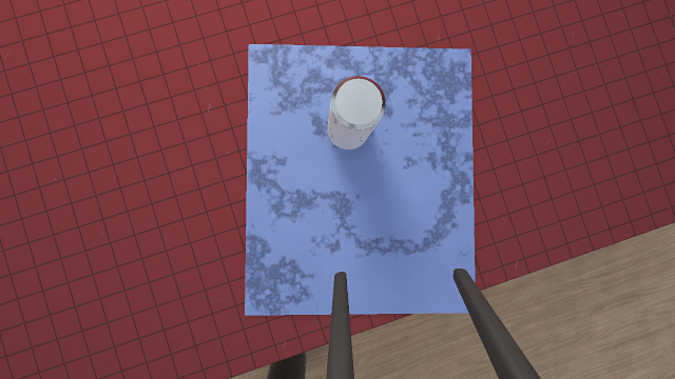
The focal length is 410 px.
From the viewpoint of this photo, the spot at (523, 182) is 54.1 cm away.
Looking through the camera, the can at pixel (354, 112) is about 39.6 cm away.
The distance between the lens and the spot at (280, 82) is 52.9 cm.
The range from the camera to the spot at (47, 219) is 50.6 cm.
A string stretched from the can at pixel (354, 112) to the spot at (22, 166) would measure 42.1 cm.
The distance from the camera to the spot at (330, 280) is 51.8 cm.
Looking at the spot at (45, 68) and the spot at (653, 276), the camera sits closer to the spot at (45, 68).
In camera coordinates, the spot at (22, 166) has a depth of 50.8 cm.
